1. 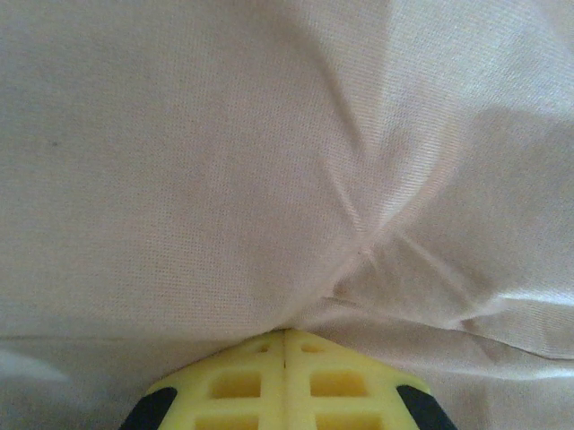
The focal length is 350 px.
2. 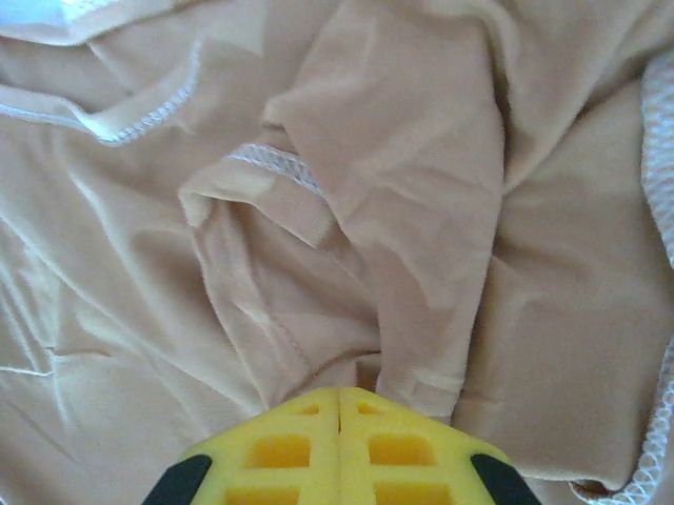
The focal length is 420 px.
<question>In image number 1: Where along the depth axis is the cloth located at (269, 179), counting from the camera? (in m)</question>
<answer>Estimated at 0.072m.</answer>
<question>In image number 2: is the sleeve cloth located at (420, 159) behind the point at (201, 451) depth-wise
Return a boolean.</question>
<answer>True</answer>
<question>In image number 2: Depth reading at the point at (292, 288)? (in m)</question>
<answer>0.122m, roughly.</answer>
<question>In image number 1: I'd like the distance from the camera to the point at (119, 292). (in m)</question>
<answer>0.065m or so.</answer>
